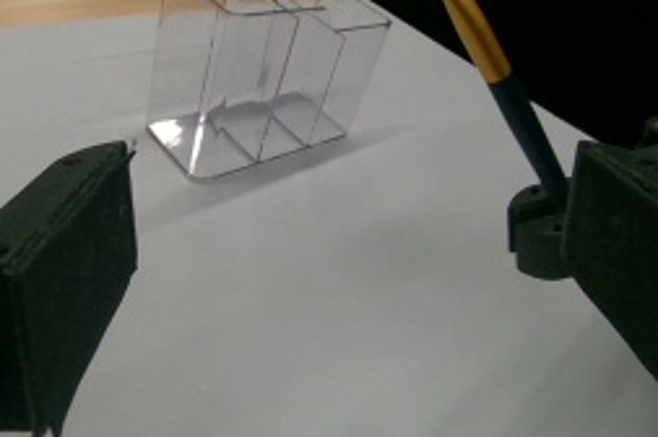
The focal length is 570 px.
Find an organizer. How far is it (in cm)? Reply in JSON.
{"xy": [269, 40], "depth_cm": 27.3}
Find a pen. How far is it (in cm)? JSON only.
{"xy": [464, 14], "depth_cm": 13.7}
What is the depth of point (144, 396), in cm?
20.2
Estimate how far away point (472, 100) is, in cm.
48.4
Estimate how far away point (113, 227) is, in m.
0.087
